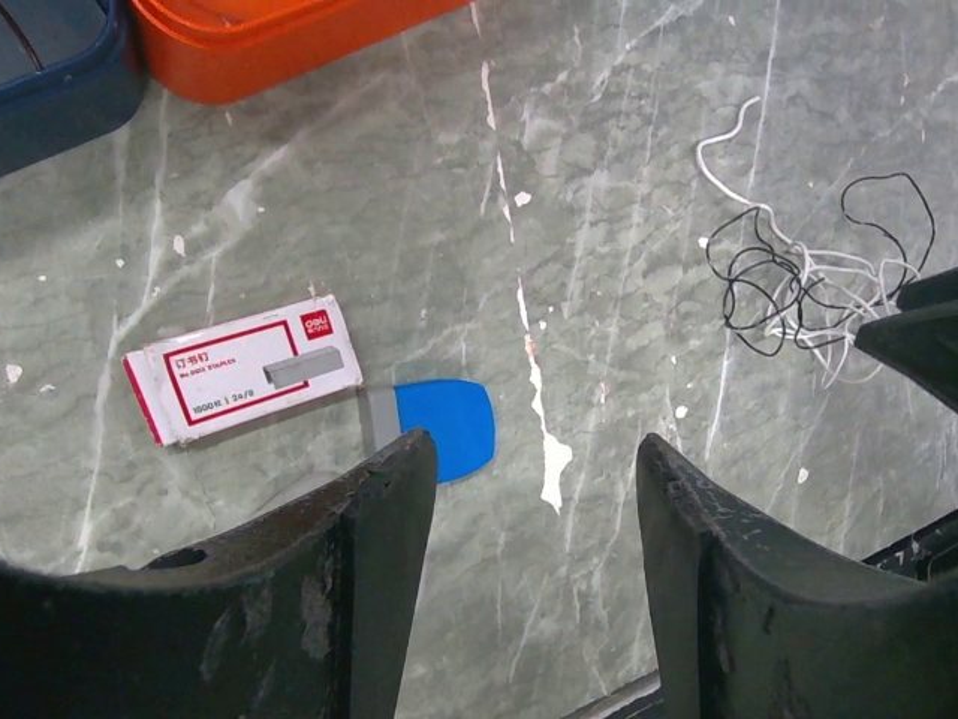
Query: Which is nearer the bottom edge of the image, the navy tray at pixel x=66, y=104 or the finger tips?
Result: The finger tips.
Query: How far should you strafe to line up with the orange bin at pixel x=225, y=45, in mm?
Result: 100 mm to the left.
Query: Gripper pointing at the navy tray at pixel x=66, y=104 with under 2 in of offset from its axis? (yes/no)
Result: No.
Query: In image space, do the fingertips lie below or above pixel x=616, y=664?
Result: Above.
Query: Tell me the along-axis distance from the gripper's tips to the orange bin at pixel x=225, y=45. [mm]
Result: Roughly 121 mm.
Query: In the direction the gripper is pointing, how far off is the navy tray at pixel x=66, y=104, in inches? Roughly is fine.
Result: Roughly 4 in.
